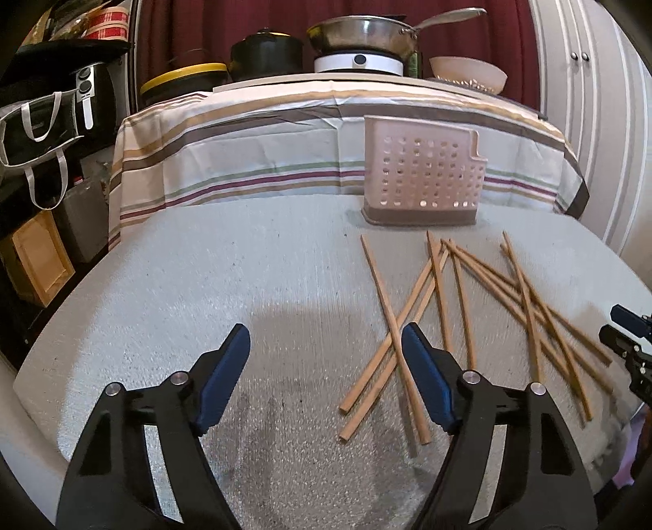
What distance is the striped cloth near <326, 135> from the camera at, in centimetres? Tell me briefly. Don't guess: give can't see it if it isn't shown. Answer: Maybe 46.2 centimeters.
how far the spot at <243, 161> from the spot at <179, 243>
(Unit: centimetres) Tell me briefly. Answer: My estimate is 27.1 centimeters.
At which pixel can you see a grey table, and how far away, in centimetres? Don't guess: give can't see it if it isn't shown. Answer: <261, 285>, 23.6 centimeters
Estimate the distance from the camera to the spot at <331, 402>. (Unit: centimetres) Tell me briefly. Answer: About 13.9 centimeters.
is the bowl closer than 100 centimeters to the camera
(yes/no)
Don't guess: give can't see it if it isn't shown. Answer: Yes
